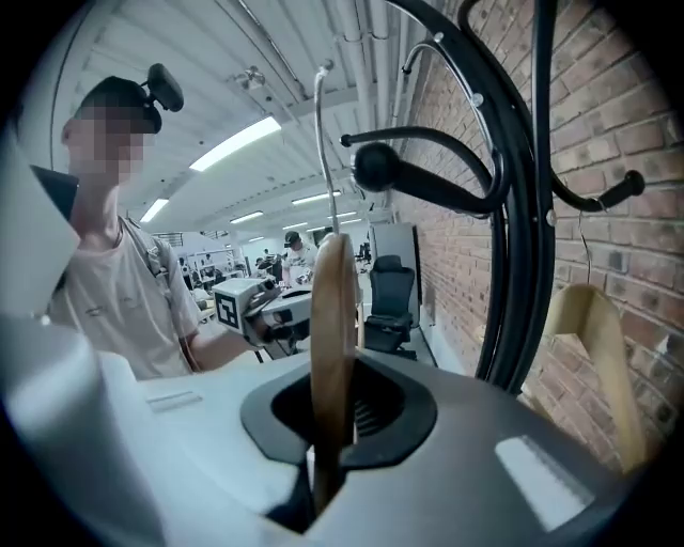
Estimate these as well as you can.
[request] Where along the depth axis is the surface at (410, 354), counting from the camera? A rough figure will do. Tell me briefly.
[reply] Looks like 1.5 meters.
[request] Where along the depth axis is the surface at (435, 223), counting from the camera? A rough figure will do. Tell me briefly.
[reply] Looks like 1.2 meters.
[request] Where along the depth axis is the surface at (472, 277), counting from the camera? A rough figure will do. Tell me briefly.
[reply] Looks like 0.8 meters.
